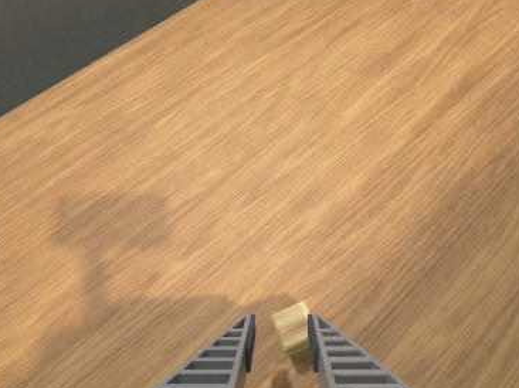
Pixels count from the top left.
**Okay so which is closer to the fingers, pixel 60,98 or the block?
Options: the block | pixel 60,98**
the block

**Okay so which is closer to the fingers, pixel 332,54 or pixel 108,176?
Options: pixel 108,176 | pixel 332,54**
pixel 108,176

